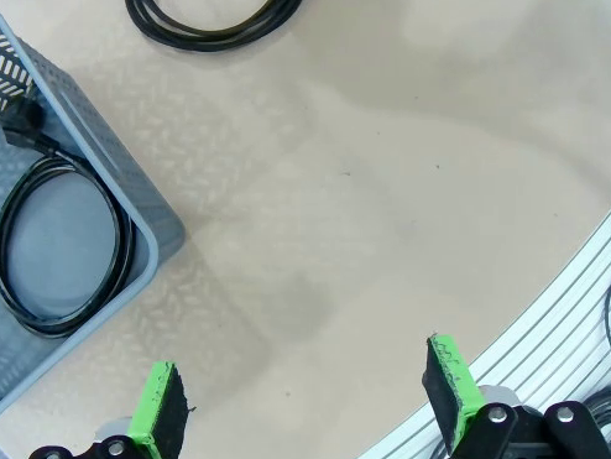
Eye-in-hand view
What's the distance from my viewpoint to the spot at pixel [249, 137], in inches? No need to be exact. 14
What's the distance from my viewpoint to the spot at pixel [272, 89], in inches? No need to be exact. 14
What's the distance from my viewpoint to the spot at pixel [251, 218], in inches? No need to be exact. 14
